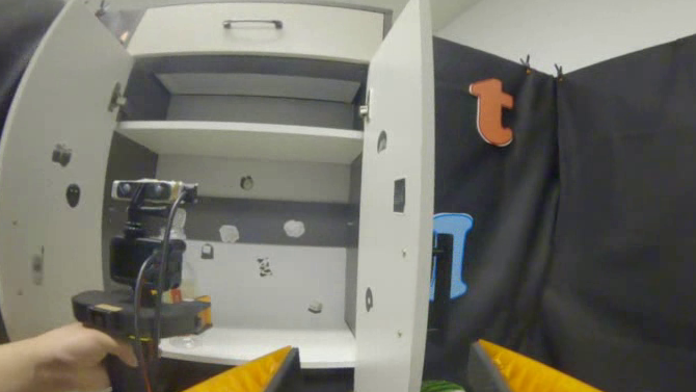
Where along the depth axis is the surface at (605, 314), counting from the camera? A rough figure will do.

Approximately 0.76 m

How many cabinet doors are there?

Two doors.

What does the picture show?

A white cabinet stands open beside black curtains with colourful letters, while a hand holds a black device with a camera on it in front.

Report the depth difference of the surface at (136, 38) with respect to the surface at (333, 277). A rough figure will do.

Approximately -0.32 m

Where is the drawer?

The drawer is above the open shelves.

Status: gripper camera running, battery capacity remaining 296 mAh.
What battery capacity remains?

The remaining battery capacity is 296 mAh.

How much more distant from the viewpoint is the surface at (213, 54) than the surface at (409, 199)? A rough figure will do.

Approximately 0.21 m

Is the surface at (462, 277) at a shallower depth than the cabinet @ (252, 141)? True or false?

False

